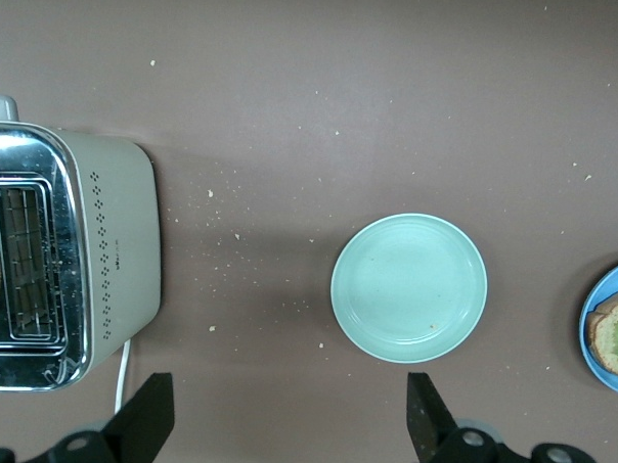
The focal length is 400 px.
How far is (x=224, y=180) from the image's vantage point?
20.21 inches

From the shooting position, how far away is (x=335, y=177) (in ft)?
1.66

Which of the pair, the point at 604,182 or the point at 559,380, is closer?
the point at 604,182

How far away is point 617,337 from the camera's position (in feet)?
1.63

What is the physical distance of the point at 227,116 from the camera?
0.50 metres

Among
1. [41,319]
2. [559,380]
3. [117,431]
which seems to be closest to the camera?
[117,431]

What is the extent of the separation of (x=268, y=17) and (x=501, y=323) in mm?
495

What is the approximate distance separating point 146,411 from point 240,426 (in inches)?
19.45

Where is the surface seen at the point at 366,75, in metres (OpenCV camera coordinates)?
(0.071, -0.192, 0.485)

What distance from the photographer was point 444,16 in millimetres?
470

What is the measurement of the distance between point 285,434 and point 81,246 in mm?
388

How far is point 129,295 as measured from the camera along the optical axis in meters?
0.44

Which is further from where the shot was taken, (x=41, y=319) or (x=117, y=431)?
(x=41, y=319)

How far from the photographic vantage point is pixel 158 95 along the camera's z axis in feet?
1.64

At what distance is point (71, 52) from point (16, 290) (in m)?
0.31

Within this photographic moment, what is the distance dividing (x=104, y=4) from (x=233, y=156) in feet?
0.79

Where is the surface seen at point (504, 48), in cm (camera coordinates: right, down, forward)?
(23.7, -22.2, 47.2)

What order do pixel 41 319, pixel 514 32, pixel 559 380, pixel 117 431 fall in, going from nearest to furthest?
pixel 117 431 → pixel 41 319 → pixel 514 32 → pixel 559 380

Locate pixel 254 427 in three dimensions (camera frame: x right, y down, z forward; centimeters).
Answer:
(-7.8, 28.1, 56.6)

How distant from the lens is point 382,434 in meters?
0.56

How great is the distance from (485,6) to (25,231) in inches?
21.52

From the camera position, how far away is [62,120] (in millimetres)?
511

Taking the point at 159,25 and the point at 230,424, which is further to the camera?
the point at 230,424
